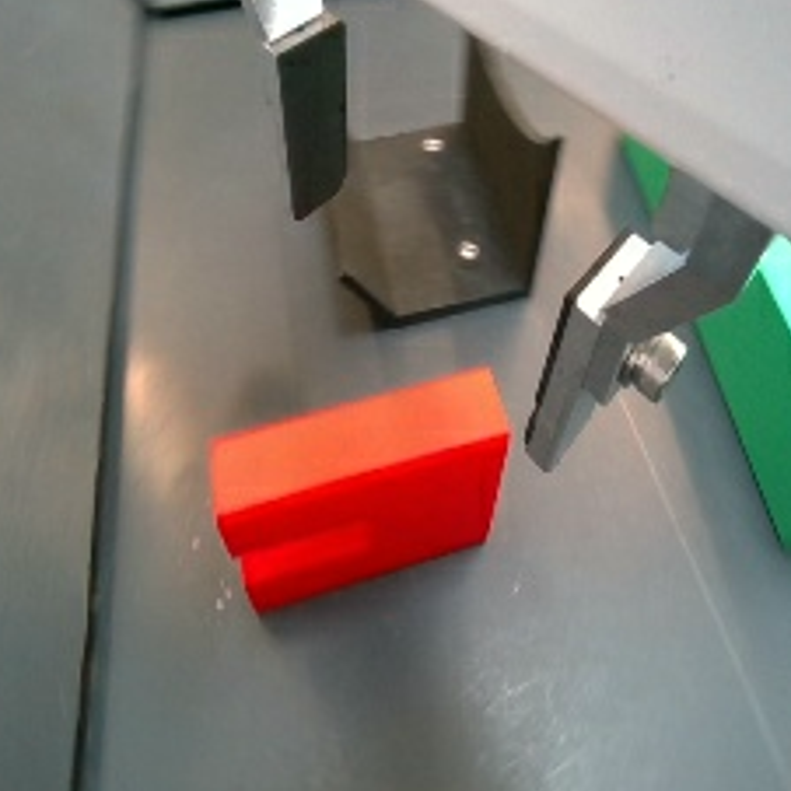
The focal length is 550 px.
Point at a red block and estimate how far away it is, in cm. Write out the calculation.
Position in the image: (337, 498)
Edge pixels: (223, 530), (506, 449)
Size in pixels = sqrt((506 - 223)^2 + (530 - 449)^2) = 294 px
Actual size: about 9.8 cm
Distance = focal length * actual size / size in pixels = 550 * 9.8 / 294 = 18.3 cm
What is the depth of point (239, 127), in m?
0.377
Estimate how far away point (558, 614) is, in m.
0.223
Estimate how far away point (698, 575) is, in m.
0.229
